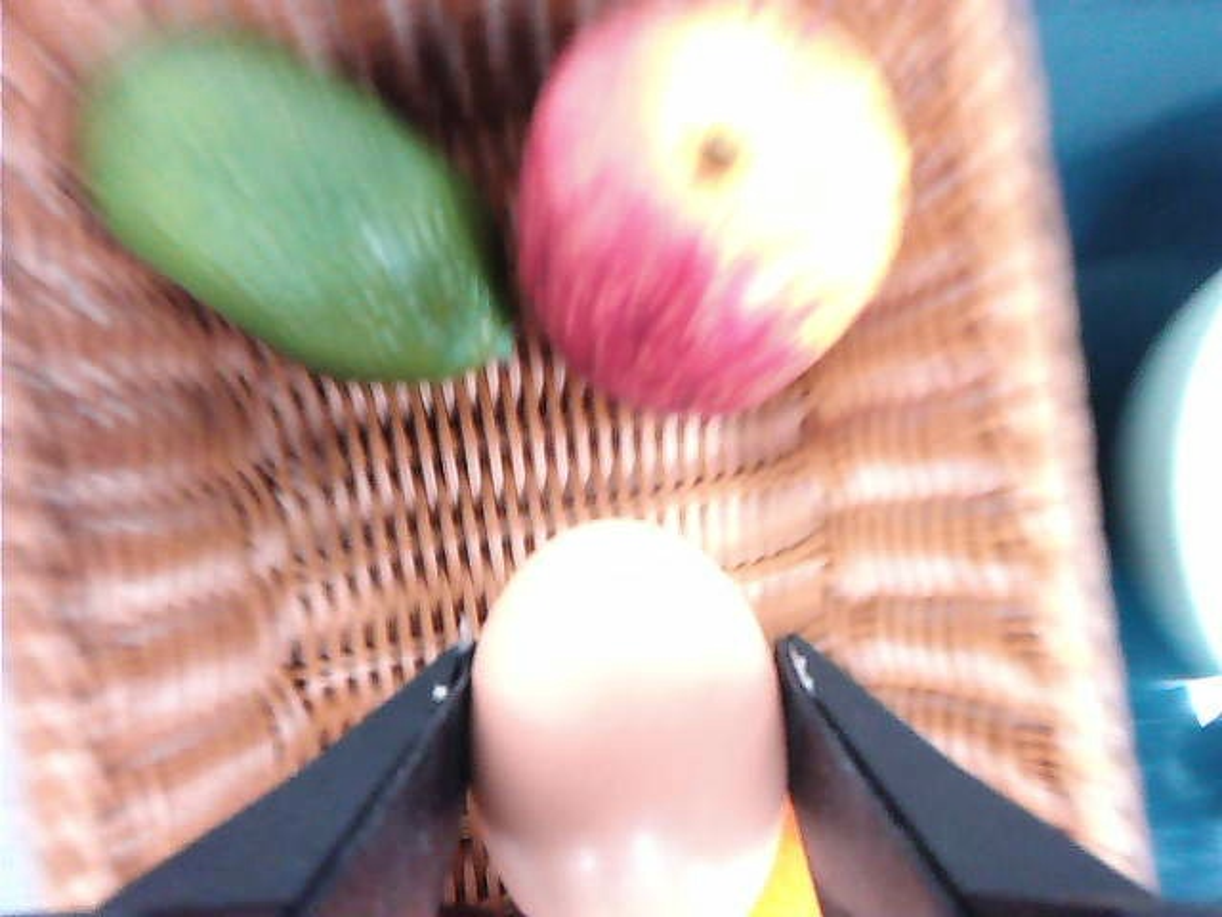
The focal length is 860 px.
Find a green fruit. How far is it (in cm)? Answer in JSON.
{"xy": [289, 222], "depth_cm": 15.1}
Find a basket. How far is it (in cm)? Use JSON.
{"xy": [917, 574], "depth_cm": 19.2}
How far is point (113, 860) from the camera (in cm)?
14.9
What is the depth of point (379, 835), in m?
0.083
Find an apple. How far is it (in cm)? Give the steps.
Pixel: (716, 201)
Edges: (522, 178), (900, 234)
Size in the image = sqrt((900 - 522)^2 + (234 - 178)^2) = 382 px
Physical size: about 6.8 cm
Distance from the camera = focal length * physical size / size in the image = 860 * 6.8 / 382 = 15.3 cm
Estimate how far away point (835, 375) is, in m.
0.204
